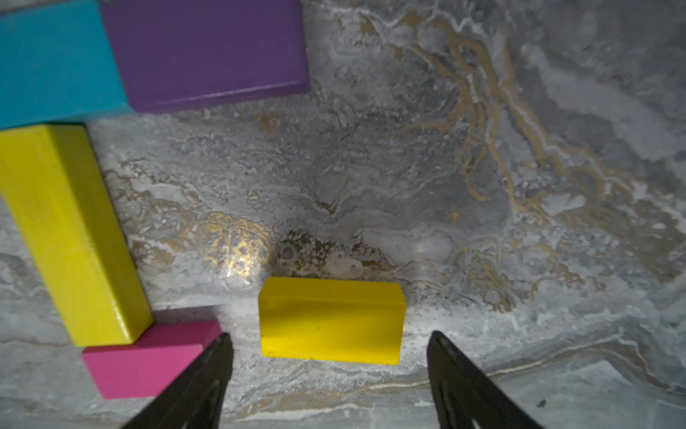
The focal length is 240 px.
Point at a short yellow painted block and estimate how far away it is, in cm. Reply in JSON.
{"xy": [330, 319], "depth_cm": 10.0}
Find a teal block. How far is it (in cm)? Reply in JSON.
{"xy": [55, 63], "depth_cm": 8.0}
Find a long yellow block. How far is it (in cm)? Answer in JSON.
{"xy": [70, 230], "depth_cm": 9.6}
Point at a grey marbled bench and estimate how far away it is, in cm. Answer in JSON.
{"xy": [482, 167], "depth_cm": 9.7}
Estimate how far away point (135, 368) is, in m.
0.113
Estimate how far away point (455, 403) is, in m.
0.079
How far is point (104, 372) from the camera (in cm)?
11.4
